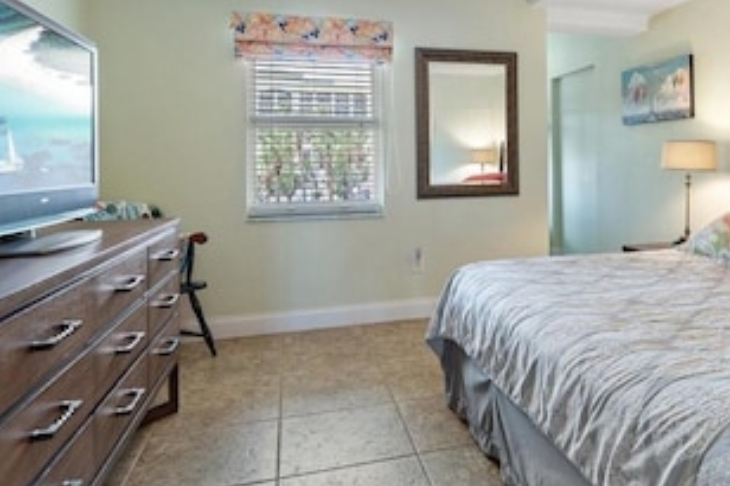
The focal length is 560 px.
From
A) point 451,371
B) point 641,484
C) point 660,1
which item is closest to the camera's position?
point 641,484

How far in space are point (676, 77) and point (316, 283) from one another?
2.70 metres

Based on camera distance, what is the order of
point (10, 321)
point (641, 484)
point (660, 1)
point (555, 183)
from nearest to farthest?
point (641, 484)
point (10, 321)
point (660, 1)
point (555, 183)

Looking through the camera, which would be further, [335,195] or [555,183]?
[555,183]

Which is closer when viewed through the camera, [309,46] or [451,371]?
[451,371]

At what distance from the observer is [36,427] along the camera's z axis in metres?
1.38

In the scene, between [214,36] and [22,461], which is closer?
[22,461]

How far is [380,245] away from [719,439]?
2.89m

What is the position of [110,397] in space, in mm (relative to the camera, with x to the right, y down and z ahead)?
(-667, 401, 1852)

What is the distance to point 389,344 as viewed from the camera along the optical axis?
3288 millimetres

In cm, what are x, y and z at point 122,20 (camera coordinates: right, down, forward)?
(-130, -128, 337)

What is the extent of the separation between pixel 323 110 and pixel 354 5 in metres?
0.68

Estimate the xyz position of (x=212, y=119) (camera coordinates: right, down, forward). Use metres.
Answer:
(-0.84, -0.76, 3.49)

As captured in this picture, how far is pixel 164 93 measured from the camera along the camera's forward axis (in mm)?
3442

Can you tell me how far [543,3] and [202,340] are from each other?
2973 mm

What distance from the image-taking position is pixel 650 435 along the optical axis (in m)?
1.00

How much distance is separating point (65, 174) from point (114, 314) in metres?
0.55

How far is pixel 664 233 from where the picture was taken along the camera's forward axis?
3.66 m

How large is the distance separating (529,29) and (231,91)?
6.49ft

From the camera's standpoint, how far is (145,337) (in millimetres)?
2194

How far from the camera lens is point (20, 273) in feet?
4.52

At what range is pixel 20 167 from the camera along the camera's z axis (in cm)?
176

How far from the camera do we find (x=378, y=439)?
2.22 metres
